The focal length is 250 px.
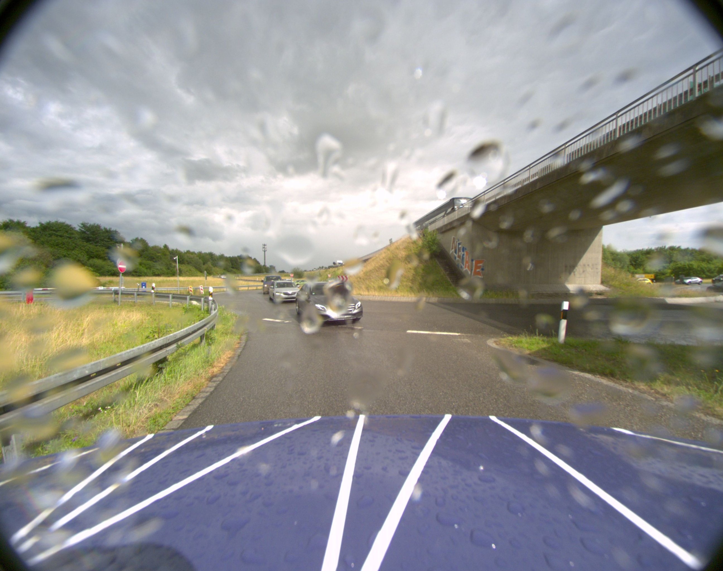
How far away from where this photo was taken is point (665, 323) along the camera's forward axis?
29.5 ft

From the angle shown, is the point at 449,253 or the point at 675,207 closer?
the point at 675,207

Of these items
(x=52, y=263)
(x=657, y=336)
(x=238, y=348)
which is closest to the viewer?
(x=238, y=348)

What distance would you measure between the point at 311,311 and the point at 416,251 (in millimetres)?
18399

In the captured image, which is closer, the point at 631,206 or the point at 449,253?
the point at 631,206

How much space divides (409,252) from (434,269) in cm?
422

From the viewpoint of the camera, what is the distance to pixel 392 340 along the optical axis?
714cm

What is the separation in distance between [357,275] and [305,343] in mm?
23481

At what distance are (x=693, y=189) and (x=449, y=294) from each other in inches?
458

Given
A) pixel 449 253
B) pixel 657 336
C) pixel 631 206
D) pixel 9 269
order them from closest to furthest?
pixel 657 336
pixel 631 206
pixel 449 253
pixel 9 269

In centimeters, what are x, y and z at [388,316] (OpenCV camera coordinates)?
(114, 123, 1131)

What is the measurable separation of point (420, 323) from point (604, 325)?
20.9 ft

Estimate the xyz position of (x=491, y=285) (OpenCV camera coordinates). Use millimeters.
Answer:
(10320, -262, 20343)

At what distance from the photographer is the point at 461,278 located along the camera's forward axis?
20.9m

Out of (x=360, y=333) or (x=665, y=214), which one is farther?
(x=665, y=214)

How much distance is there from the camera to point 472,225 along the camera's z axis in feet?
65.9

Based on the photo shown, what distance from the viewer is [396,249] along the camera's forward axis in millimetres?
28413

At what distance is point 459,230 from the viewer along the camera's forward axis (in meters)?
22.3

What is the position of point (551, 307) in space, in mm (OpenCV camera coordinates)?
(9761, 992, 13152)

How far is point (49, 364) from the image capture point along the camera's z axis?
17.7ft

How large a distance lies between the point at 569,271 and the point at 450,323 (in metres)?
18.0

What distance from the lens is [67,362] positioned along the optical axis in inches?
228

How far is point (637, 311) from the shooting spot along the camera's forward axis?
1161cm
